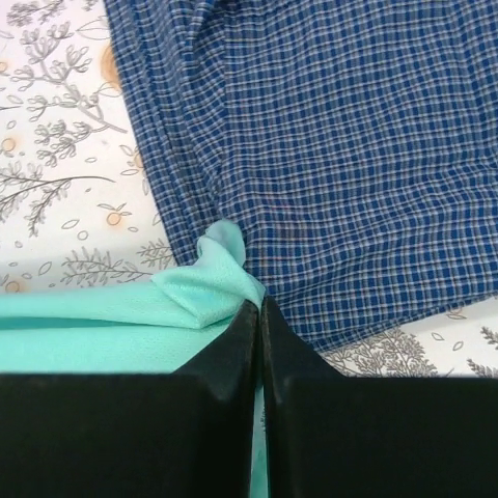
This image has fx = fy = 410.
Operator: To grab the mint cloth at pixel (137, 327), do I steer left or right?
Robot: My answer: left.
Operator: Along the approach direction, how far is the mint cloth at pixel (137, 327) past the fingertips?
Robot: 2 centimetres or so.
